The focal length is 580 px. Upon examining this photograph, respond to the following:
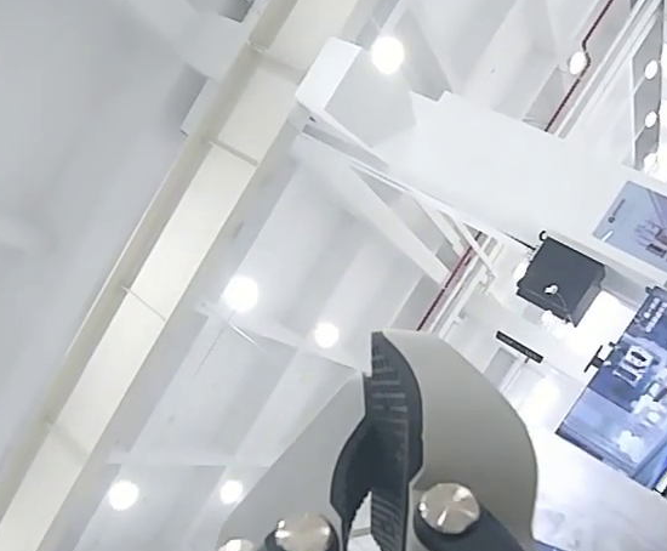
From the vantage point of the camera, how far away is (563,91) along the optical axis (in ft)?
17.067

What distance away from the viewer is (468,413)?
9.9 centimetres

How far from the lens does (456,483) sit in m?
0.090

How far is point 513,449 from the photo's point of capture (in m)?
0.095

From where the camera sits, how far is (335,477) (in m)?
0.096

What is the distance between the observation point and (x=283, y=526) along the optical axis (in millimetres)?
83
